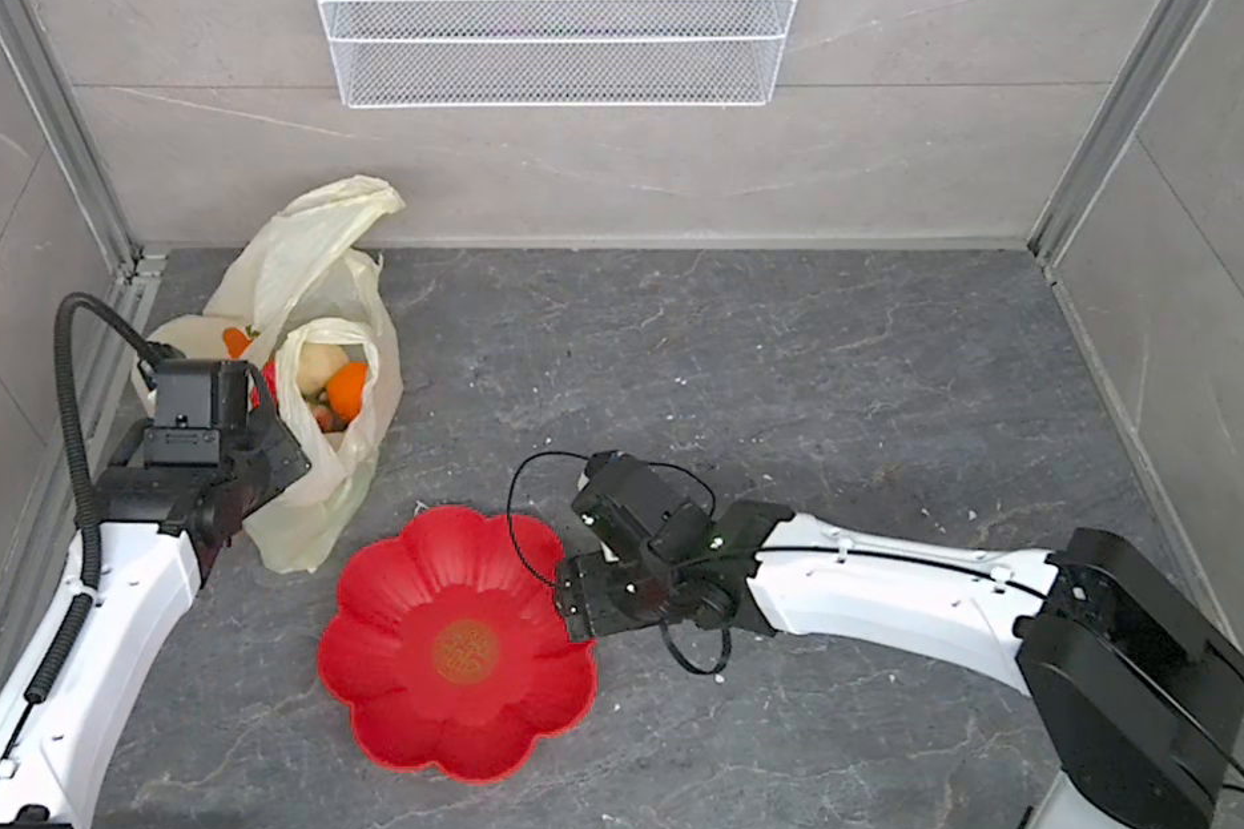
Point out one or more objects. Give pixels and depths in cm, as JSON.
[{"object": "white wire mesh basket", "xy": [395, 28], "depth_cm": 89.9}]
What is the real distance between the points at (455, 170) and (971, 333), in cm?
64.8
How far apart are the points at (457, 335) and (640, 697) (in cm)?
46.3
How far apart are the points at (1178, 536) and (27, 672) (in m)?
1.085
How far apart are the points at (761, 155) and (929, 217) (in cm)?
25.4
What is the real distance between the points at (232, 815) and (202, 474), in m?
0.389
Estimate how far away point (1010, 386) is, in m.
1.098
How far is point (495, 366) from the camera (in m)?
1.118
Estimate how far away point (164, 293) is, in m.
1.193
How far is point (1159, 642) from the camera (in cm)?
48.4
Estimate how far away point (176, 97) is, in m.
1.093
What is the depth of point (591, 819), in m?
0.810
